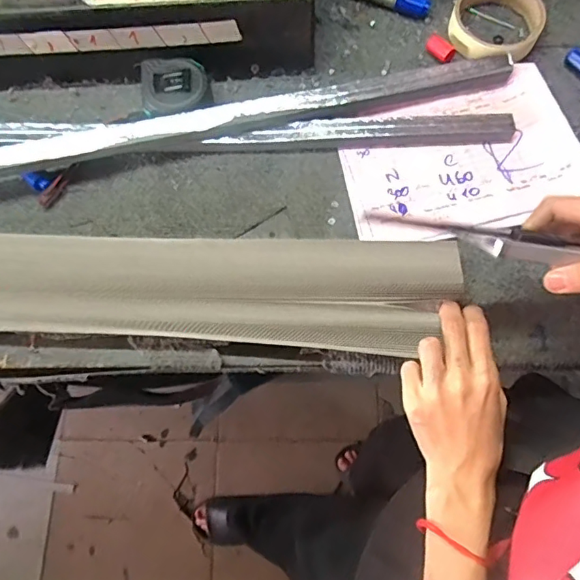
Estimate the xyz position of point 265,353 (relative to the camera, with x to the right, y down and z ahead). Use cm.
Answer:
(-2.0, 5.2, 41.9)

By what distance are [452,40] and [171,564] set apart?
1240mm

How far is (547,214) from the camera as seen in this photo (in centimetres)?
35.7

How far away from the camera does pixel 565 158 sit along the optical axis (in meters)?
0.460

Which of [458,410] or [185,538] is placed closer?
[458,410]

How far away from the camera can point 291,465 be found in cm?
128.0

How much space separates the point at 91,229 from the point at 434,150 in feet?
1.059

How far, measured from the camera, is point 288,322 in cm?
40.6

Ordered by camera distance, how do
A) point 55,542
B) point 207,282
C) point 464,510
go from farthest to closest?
point 55,542 → point 207,282 → point 464,510

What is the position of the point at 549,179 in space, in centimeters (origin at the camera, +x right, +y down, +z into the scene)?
(23.3, -9.9, 46.1)

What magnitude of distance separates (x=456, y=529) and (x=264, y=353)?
0.186 metres

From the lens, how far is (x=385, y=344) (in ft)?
1.313

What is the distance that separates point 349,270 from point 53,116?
329mm

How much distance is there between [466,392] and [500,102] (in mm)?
294

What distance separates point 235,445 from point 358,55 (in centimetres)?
102.4

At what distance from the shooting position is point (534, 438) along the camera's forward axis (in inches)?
15.82

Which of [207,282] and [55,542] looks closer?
[207,282]

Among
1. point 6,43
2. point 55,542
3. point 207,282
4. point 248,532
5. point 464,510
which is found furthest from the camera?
point 55,542

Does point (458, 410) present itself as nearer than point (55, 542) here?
Yes

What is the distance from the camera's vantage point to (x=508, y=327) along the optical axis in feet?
1.370

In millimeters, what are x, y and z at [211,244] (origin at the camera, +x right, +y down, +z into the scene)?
(-65, -38, 426)

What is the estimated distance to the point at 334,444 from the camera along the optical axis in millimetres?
1280

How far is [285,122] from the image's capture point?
46.8 centimetres
